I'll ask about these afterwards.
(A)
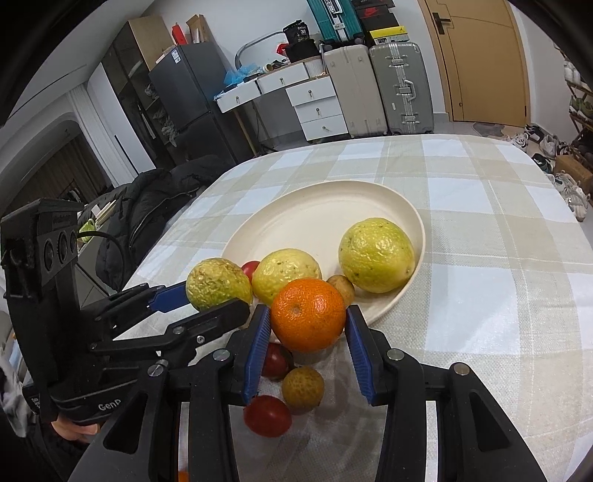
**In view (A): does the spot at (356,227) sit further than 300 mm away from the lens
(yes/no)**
No.

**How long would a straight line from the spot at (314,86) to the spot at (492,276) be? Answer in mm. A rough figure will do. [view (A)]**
The distance is about 2029 mm.

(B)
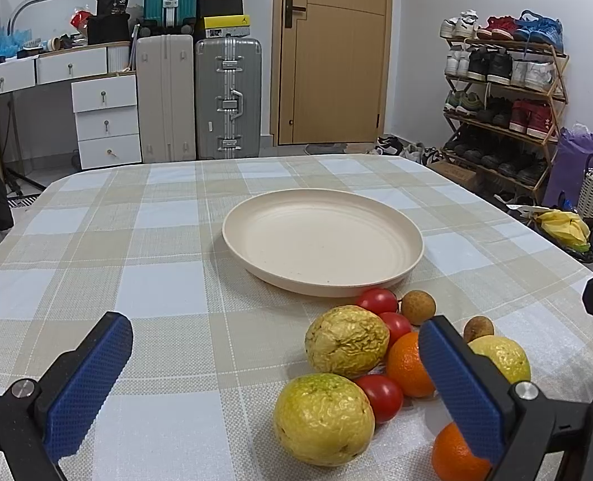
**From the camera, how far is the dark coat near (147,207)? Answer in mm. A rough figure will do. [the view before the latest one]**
It's about 649 mm away.

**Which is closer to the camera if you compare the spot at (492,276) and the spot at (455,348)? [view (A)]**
The spot at (455,348) is closer to the camera.

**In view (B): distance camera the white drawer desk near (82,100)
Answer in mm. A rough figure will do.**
Approximately 1658 mm.

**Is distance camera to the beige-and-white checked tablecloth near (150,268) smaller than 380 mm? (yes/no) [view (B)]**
Yes.

